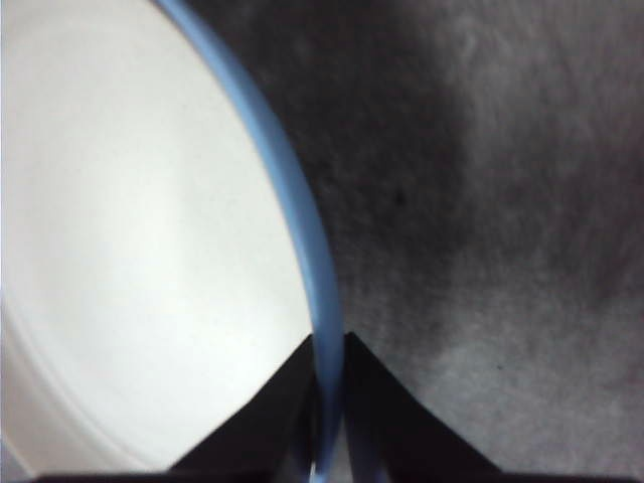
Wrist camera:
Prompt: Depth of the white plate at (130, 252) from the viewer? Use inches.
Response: About 7.0 inches.

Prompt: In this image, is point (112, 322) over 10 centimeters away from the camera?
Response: yes

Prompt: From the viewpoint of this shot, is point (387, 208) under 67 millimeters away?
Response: no

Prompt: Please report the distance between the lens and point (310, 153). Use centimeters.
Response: Point (310, 153) sits about 14.9 centimeters away.

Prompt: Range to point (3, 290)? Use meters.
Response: That's 0.211 meters.

